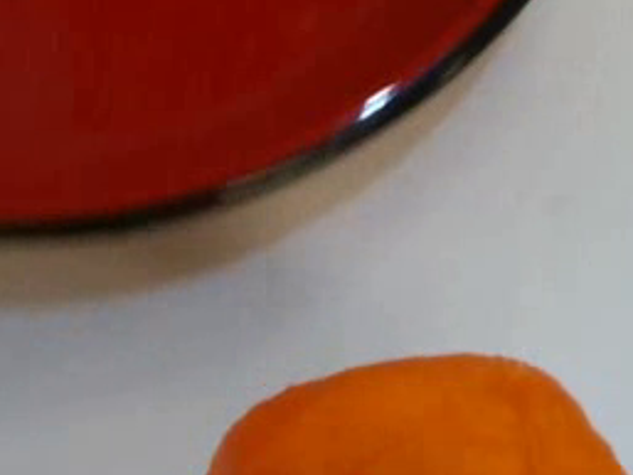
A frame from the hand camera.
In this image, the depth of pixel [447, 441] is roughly 16.5 centimeters.
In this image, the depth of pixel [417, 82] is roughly 27.8 centimeters.
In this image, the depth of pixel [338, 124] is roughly 27.4 centimeters.
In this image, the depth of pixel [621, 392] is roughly 29.8 centimeters.
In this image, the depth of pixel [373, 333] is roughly 30.2 centimeters.
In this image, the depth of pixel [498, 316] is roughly 30.3 centimeters.
